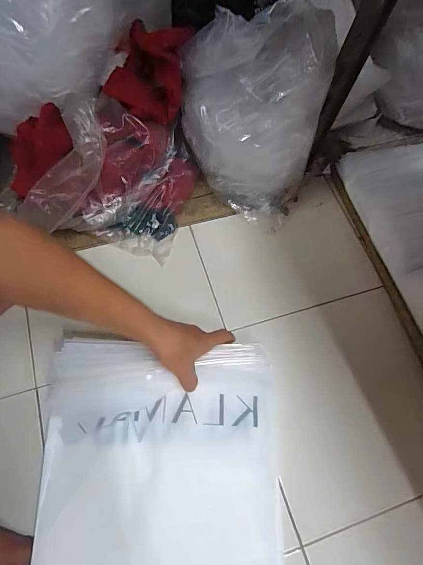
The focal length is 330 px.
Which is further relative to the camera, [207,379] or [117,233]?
[117,233]

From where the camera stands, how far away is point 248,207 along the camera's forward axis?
0.630 m

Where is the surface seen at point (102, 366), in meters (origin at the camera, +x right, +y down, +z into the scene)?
(-0.152, 0.116, 0.450)

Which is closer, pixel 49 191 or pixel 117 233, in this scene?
pixel 49 191

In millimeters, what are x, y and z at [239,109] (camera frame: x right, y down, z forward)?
(38, -247, 479)

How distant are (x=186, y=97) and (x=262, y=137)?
142 millimetres

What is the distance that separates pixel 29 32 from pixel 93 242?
29.9cm

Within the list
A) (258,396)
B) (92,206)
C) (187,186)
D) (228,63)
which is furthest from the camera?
(187,186)

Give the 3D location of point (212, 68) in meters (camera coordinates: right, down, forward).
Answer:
(-0.001, -0.287, 0.446)

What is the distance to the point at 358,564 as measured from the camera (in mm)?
643

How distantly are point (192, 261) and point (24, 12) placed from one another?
40.6 cm

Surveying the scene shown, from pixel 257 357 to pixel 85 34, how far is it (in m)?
0.525

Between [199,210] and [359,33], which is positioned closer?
[359,33]

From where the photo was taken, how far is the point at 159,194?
0.583 meters

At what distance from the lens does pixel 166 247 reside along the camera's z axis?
1.927 ft

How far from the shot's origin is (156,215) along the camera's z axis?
23.09 inches

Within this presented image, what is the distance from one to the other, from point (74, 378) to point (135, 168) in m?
0.332

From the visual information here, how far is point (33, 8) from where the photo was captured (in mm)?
407

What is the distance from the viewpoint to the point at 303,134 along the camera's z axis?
0.480 meters

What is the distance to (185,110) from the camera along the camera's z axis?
0.534 m

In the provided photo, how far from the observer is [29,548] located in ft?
1.340

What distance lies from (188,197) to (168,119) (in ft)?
0.449

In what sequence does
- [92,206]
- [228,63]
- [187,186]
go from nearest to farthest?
[228,63] < [92,206] < [187,186]
